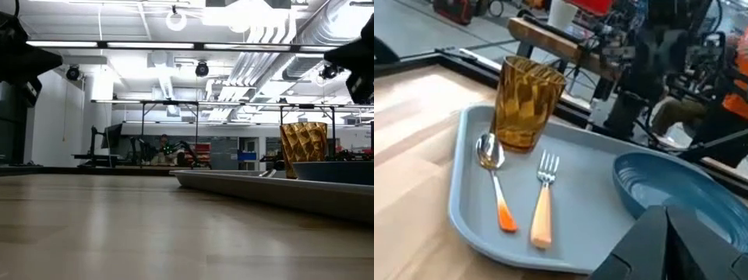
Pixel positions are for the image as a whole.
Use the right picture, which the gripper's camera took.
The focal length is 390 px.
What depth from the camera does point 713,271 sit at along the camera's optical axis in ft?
0.208

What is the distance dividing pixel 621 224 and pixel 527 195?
12.2cm

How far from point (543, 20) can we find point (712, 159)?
1548 mm

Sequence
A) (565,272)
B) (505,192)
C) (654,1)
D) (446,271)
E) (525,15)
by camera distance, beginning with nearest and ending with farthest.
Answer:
(446,271), (565,272), (505,192), (654,1), (525,15)

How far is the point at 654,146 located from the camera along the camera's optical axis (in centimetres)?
75.0

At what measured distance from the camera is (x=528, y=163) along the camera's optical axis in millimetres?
551

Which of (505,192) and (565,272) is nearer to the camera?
(565,272)

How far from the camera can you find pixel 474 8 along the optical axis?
19.076 feet

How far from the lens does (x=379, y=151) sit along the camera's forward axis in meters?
0.464

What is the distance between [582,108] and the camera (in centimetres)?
83.2

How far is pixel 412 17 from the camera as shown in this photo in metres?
4.803

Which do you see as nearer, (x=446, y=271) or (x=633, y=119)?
(x=446, y=271)

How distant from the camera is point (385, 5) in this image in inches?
189.45

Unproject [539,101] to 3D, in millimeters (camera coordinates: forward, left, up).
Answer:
(541, 26, 52)

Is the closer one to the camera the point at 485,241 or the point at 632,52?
the point at 485,241

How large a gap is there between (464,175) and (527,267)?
0.140 meters

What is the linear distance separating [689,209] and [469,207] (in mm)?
343

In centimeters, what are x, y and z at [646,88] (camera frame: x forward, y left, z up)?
(71.8, -16.2, 9.8)

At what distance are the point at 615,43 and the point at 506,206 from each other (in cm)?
30.9

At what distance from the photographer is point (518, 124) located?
0.548 meters

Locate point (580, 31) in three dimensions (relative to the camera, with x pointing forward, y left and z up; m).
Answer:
(2.051, -0.107, 0.567)

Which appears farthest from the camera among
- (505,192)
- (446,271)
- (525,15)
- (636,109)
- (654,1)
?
(525,15)

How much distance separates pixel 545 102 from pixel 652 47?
179 mm
